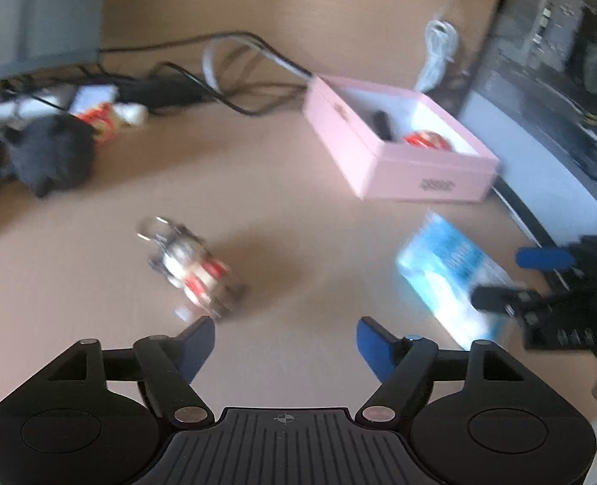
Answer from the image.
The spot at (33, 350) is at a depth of 6 in.
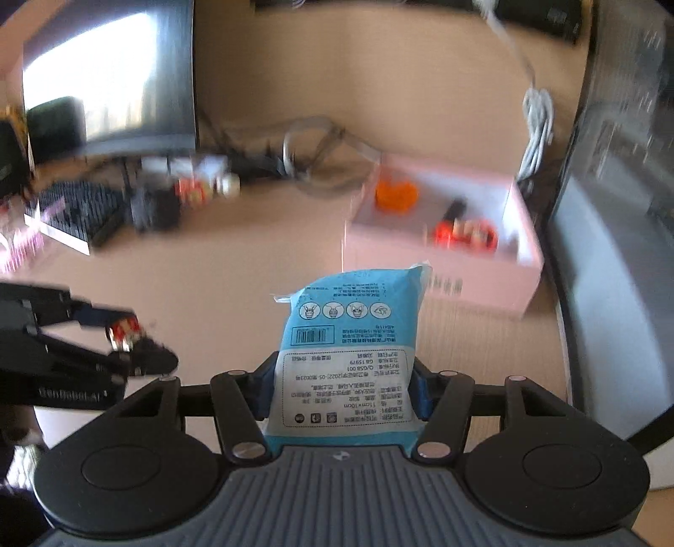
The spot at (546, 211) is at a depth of 15 in.
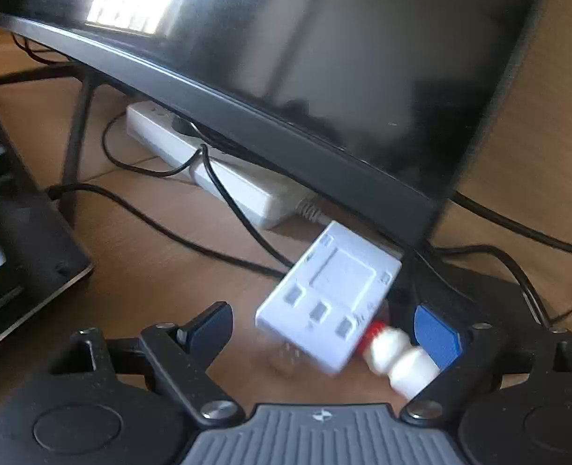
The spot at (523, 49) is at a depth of 3 in.
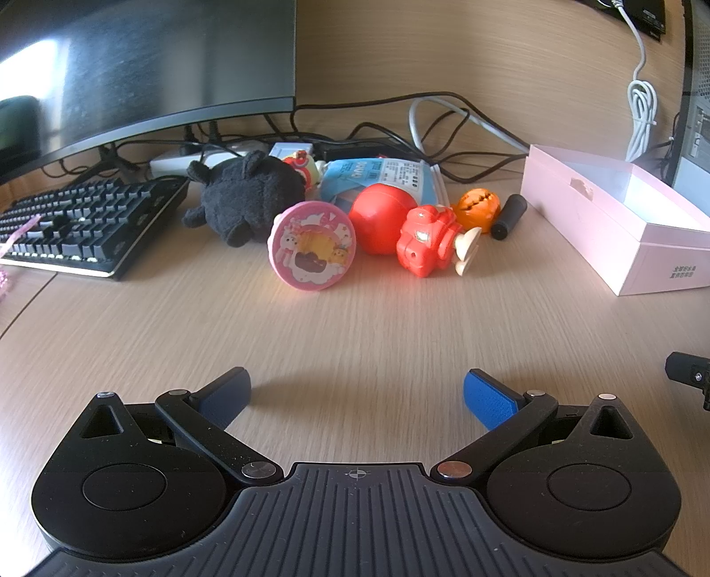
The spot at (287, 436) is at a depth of 5 in.
